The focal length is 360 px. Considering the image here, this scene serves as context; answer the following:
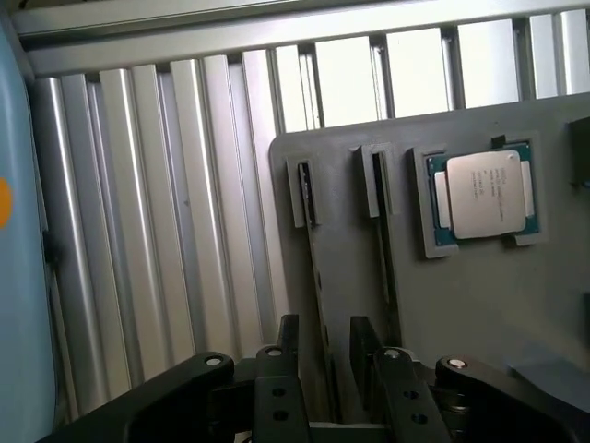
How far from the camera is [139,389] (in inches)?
3.45

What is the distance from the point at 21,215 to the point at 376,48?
0.201 m

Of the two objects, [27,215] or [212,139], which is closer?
[27,215]

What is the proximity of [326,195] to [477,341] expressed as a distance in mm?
117

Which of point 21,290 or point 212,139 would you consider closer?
point 21,290

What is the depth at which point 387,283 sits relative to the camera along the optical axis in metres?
0.188

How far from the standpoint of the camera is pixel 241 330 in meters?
0.210

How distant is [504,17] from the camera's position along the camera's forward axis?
20.1cm

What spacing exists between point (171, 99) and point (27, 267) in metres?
0.114

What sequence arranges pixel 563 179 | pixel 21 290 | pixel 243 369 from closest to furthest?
pixel 243 369 < pixel 21 290 < pixel 563 179

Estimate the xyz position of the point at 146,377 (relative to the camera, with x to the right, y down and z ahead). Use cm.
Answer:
(-8.7, 8.8, 21.0)

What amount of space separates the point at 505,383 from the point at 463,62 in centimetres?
17.6

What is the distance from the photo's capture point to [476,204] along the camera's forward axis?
182 mm

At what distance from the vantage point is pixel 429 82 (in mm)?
201

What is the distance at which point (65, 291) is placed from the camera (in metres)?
0.209

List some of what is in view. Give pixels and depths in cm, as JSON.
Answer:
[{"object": "upright ram", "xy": [313, 268], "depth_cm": 18.7}, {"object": "gray holder", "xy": [480, 314], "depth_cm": 19.9}]

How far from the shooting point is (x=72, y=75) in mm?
204

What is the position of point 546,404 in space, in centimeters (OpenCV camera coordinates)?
(5.6, 4.0, 8.0)
